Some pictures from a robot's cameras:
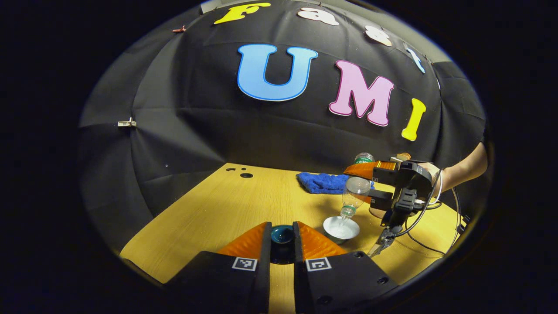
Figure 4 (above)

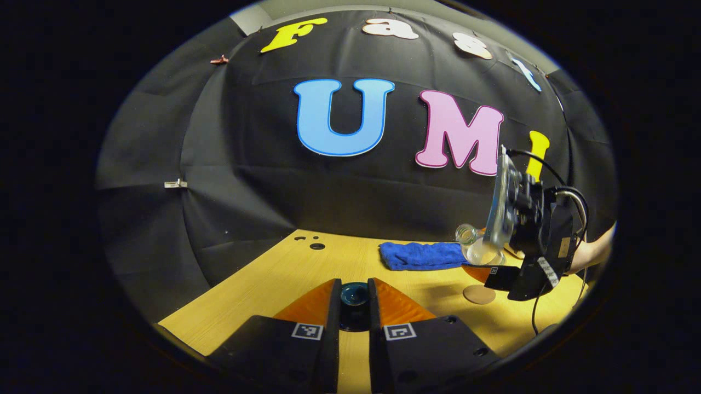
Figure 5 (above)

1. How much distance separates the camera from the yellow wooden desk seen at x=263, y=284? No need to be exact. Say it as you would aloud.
Three hundred forty-two millimetres.
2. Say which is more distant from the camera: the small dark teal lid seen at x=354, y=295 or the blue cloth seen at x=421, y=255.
The blue cloth.
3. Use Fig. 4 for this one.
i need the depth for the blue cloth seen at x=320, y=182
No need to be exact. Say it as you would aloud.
Five hundred three millimetres.
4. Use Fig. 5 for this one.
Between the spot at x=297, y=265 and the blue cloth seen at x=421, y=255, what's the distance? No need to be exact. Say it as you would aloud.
Three hundred ninety-seven millimetres.
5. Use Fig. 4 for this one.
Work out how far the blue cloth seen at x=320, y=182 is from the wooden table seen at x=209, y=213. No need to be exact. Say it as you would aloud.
Three hundred ninety-nine millimetres.
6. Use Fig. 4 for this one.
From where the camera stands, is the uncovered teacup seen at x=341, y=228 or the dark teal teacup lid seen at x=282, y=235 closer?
The dark teal teacup lid.
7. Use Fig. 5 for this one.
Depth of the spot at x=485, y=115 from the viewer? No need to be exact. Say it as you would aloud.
Four hundred twenty millimetres.
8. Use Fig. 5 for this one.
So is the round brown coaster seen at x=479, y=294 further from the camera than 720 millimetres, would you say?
No.
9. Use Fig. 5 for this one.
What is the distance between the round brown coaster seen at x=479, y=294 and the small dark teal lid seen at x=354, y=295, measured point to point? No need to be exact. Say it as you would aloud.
Four hundred twenty-nine millimetres.
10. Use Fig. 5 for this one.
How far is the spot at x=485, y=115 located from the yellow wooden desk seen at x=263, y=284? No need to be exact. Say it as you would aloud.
Nine hundred thirty-one millimetres.
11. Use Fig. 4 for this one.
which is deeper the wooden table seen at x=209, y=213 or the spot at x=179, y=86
The spot at x=179, y=86.
